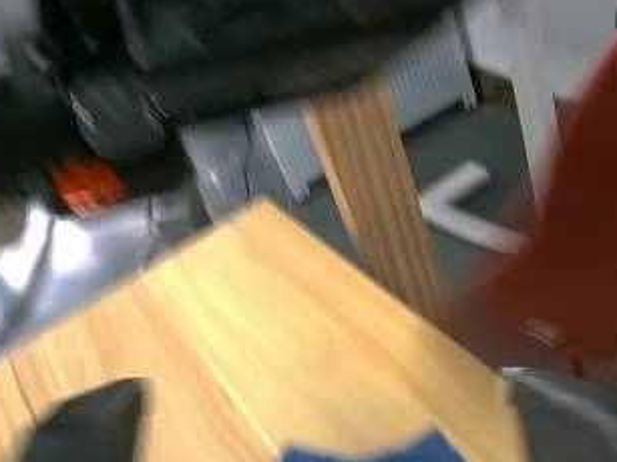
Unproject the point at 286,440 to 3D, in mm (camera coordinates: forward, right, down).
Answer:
(400, -12, 109)

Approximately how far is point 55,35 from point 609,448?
0.119 meters

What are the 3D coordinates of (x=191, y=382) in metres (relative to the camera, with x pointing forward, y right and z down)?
(0.466, -0.071, 0.092)

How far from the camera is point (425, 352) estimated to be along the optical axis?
0.422 m

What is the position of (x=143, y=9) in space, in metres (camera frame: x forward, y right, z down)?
(0.140, -0.029, -0.039)

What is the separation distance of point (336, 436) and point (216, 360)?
112mm

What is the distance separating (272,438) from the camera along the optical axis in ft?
1.331

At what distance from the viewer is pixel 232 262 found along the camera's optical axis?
0.557 m

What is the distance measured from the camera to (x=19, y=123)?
15.5cm

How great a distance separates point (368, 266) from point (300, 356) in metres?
0.076

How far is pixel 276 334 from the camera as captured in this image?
48.0 cm

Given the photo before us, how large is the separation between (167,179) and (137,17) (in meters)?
0.036

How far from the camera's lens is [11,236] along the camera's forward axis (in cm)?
17.1

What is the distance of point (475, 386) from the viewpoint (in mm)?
387

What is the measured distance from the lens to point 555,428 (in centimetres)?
9.2

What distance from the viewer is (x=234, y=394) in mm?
446

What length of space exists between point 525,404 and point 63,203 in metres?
0.109
